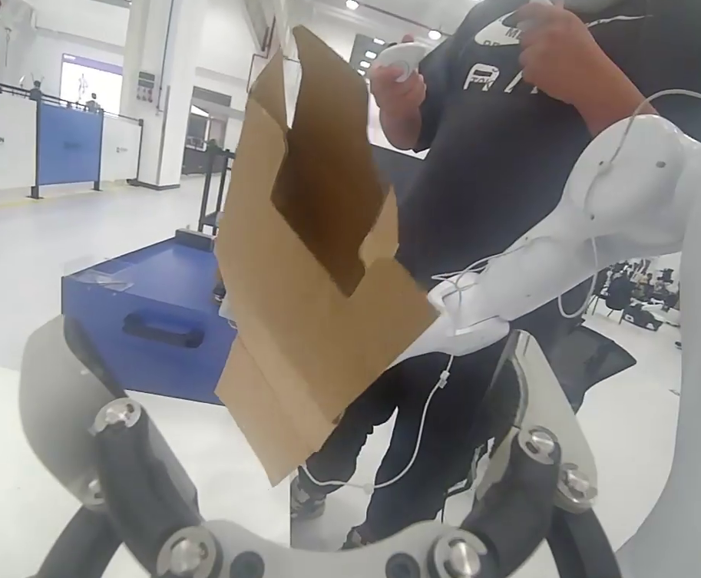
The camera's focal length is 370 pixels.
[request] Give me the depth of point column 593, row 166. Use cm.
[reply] Approx. 39.1 cm
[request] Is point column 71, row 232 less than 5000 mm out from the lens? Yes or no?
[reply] Yes
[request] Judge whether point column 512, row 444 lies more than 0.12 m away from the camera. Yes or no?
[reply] No
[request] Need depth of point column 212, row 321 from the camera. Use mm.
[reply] Approx. 663 mm
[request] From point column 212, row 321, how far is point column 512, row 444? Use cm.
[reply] Approx. 64.8 cm
